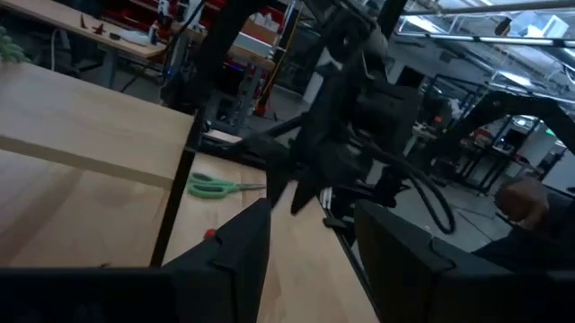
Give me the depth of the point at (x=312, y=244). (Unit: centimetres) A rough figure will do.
I'd estimate 52 cm.
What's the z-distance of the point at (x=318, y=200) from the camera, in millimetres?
Approximately 704 mm.
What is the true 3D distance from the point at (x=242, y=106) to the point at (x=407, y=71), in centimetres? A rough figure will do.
I get 318 cm.
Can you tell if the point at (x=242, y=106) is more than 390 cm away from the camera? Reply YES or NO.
NO
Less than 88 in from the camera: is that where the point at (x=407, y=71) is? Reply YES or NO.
NO
